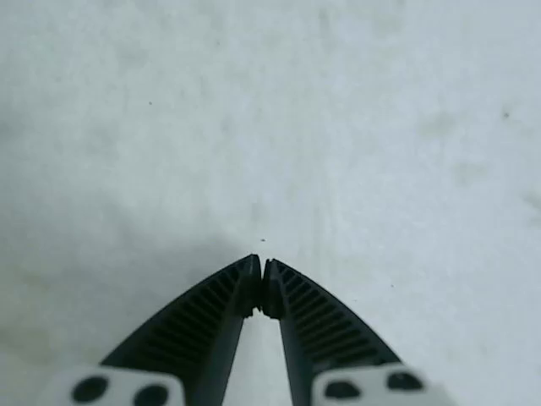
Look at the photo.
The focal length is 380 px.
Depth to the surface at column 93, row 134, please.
132 mm
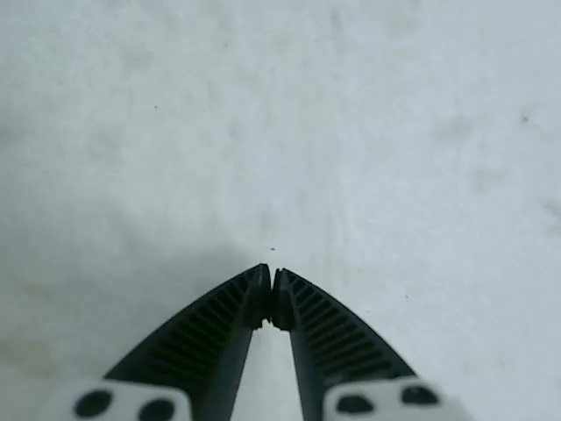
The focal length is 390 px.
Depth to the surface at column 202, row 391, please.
80 mm
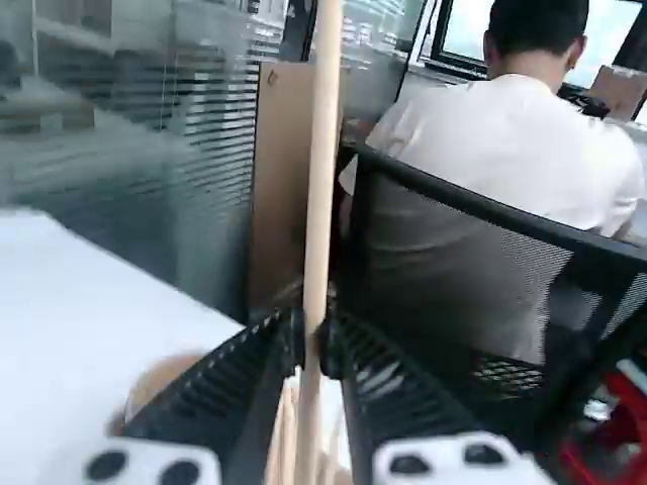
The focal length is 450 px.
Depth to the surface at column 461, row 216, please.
711 mm
